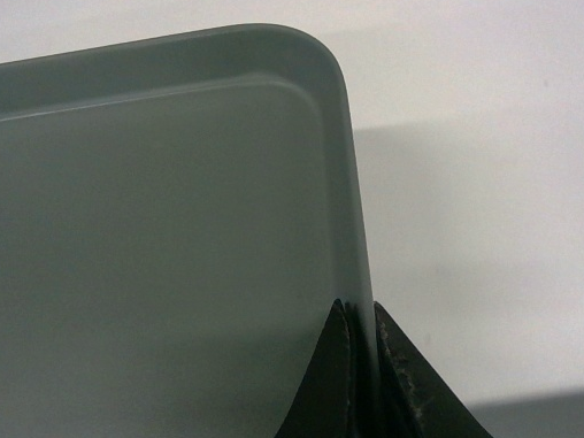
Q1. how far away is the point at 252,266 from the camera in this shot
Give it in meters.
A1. 0.12 meters

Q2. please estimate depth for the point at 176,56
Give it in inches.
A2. 6 inches

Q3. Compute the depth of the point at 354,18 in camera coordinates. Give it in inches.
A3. 10 inches

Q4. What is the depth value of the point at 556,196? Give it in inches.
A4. 7 inches

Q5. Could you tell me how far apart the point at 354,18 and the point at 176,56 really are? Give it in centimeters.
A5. 16 centimeters

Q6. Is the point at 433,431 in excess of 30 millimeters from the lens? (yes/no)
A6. yes

